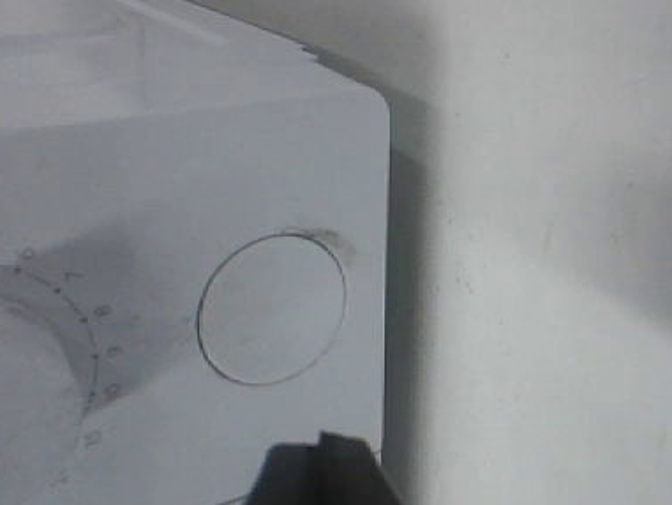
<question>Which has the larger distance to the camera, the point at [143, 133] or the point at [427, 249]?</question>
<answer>As for the point at [143, 133] and the point at [427, 249], the farther away is the point at [427, 249].</answer>
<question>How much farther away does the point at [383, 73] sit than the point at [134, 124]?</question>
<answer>The distance from the camera to the point at [383, 73] minus the distance to the point at [134, 124] comes out to 55 millimeters.</answer>
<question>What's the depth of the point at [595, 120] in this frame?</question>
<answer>Along the camera's viewing axis, the point at [595, 120] is 160 millimeters out.</answer>
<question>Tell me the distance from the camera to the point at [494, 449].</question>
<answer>The point at [494, 449] sits 205 millimeters from the camera.</answer>
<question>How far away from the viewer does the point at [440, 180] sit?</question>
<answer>Along the camera's viewing axis, the point at [440, 180] is 207 millimeters out.</answer>
